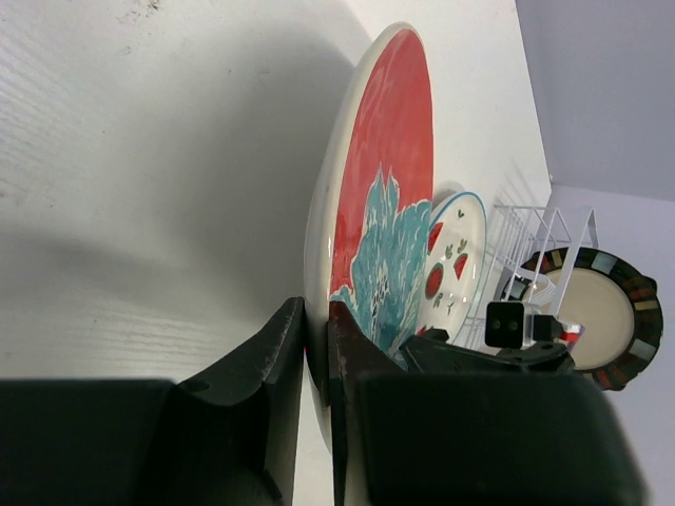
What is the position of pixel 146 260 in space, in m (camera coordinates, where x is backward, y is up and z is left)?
(-0.179, -0.001, 0.082)

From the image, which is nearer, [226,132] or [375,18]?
[226,132]

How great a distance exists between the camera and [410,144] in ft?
0.772

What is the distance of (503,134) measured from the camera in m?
0.511

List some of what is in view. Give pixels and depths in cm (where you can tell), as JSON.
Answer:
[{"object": "rack", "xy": [540, 224]}, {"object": "watermelon plate", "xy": [461, 263], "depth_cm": 49.0}, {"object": "red-and-teal floral plate", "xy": [382, 179], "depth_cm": 21.2}, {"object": "black-rimmed plate", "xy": [598, 314], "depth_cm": 63.1}]

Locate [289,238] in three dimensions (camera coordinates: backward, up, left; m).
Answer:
(-0.250, 0.012, 0.027)

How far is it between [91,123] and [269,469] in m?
0.139

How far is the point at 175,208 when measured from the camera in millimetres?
184

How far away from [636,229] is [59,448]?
99.9 centimetres

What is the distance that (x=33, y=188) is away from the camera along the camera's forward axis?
13.9 cm

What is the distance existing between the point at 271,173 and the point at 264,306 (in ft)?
0.258

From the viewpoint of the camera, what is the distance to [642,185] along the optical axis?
0.751 meters

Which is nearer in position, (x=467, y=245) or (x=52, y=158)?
(x=52, y=158)

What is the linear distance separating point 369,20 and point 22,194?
0.705ft

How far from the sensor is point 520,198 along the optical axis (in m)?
0.651

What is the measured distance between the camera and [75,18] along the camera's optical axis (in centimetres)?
13.7

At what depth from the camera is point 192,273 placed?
200 mm

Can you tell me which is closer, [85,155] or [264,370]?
[264,370]
